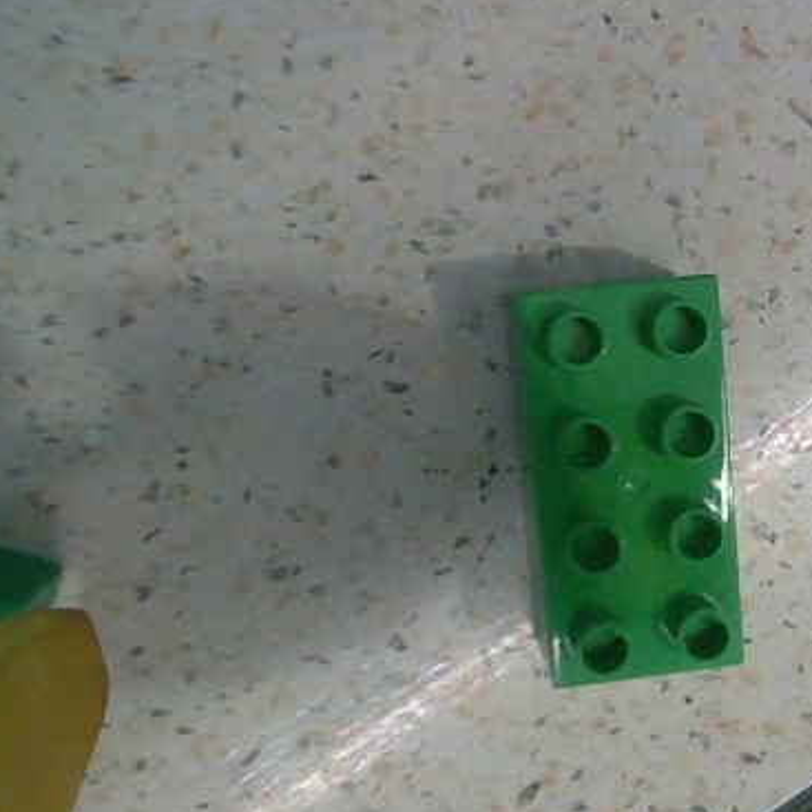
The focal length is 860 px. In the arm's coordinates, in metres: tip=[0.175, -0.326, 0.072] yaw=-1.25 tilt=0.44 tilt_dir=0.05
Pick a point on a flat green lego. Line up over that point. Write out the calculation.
Flat green lego: at (629, 479)
Where the gripper would land: (446, 521)
Offset right in the image ≈ 0.027 m
Offset up in the image ≈ 0.011 m
Image right, in the arm's axes = (cos(yaw), sin(yaw)) = (cos(-1.25), sin(-1.25)) = (0.315, -0.949)
Image up, in the arm's axes = (-sin(yaw), cos(yaw)) = (0.949, 0.315)
Move = offset right · image right + offset up · image up = 0.027 · (0.315, -0.949) + 0.011 · (0.949, 0.315) = (0.019, -0.022) m
New position = tip + move = (0.175, -0.326) + (0.019, -0.022) = (0.194, -0.348) m
Length of the move = √(0.019² + (-0.022)²) = 0.029 m
Lined up before moving (within 0.02 m)? 0.029 ≥ 0.02, so no
